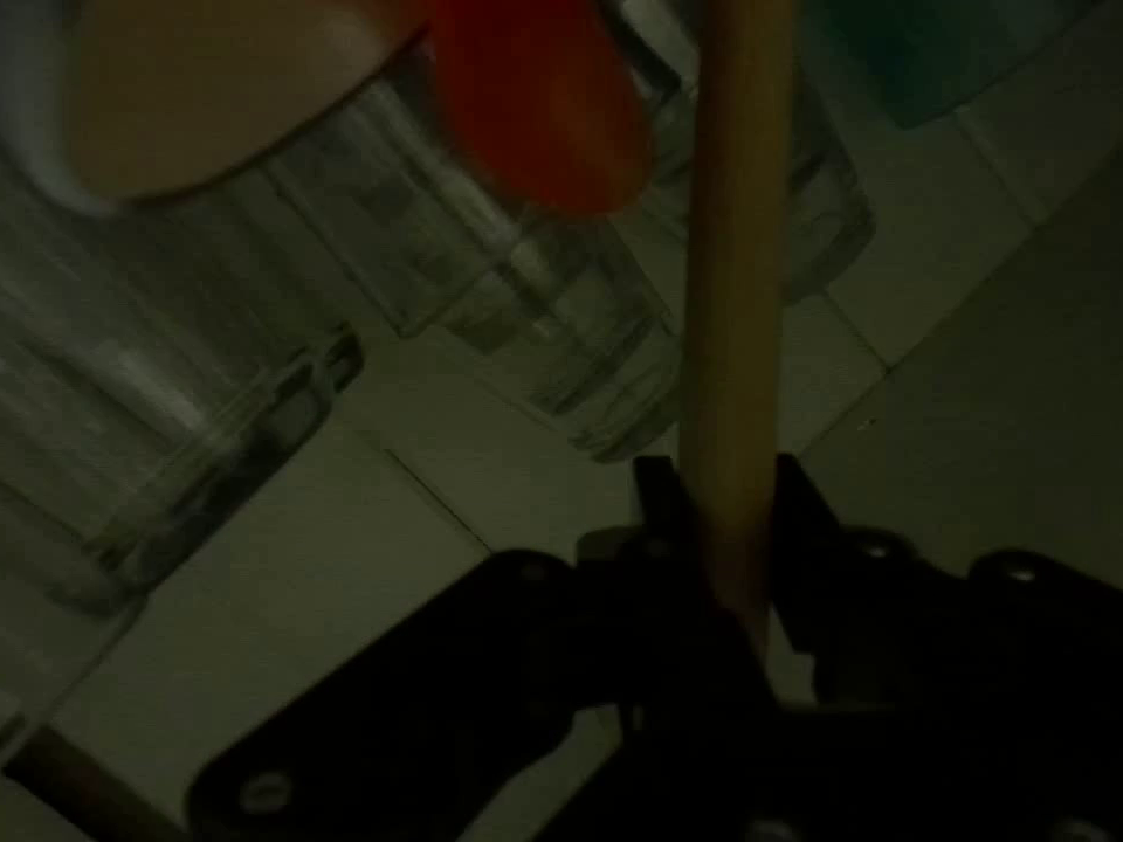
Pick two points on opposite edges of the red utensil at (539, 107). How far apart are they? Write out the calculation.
Real span ≈ 3.1 cm
Endpoints: (442, 107), (641, 107)
Span in the image = 641 − 442 = 199 px
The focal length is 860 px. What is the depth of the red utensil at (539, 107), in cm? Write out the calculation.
Depth = focal length × real span / span in the image = 860 × 3.1 / 199 = 13.4 cm
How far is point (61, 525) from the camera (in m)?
0.153
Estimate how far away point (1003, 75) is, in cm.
25.0
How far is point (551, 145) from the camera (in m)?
0.130
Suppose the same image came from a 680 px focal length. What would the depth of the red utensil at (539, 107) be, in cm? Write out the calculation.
Depth = focal length × real span / span in the image = 680 × 3.1 / 199 = 10.6 cm
